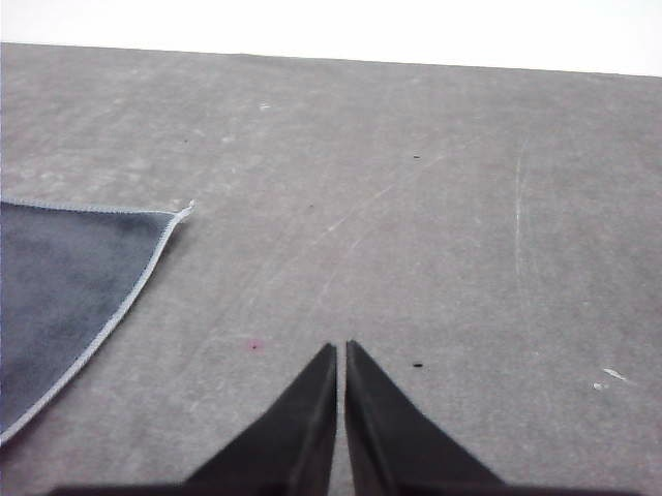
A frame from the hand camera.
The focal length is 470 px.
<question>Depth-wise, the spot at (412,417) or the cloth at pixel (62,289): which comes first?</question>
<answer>The nearer one is the spot at (412,417).</answer>
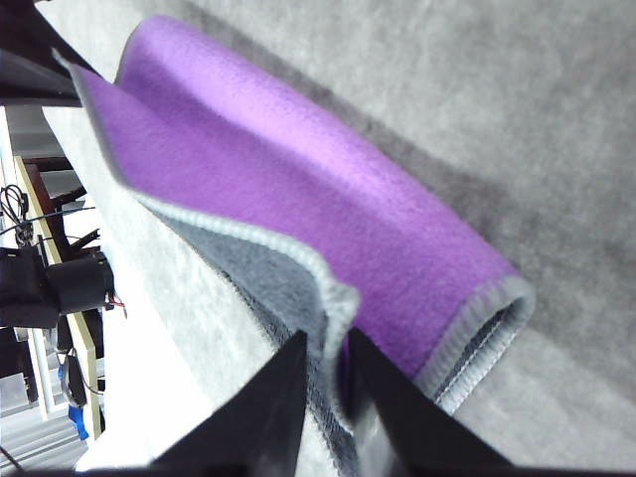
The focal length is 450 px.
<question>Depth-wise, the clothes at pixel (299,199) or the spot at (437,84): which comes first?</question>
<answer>The nearer one is the spot at (437,84).</answer>
